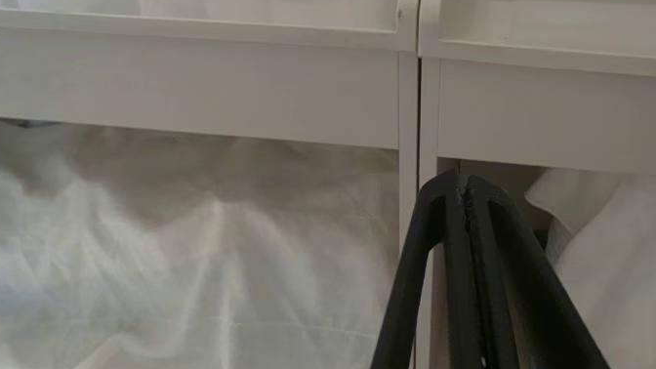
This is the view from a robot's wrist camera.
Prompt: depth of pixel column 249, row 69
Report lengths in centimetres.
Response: 52.9 cm

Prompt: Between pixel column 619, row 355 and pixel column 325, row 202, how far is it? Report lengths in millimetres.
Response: 395 mm

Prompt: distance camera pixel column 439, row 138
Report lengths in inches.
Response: 20.6 in

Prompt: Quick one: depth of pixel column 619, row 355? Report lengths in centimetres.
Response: 70.7 cm

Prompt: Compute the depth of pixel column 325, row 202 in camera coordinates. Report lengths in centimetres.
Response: 79.5 cm

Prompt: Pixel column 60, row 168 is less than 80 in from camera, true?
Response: yes

